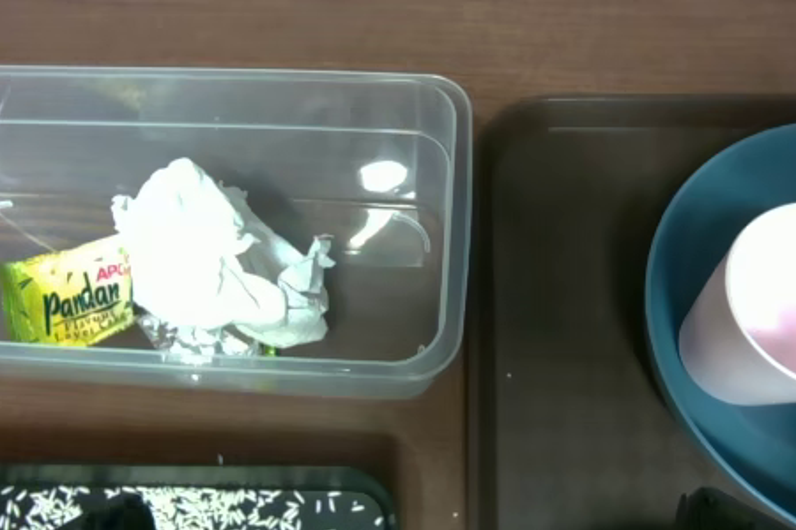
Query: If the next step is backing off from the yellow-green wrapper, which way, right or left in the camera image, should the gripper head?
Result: right
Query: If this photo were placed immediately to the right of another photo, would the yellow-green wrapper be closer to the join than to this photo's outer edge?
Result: yes
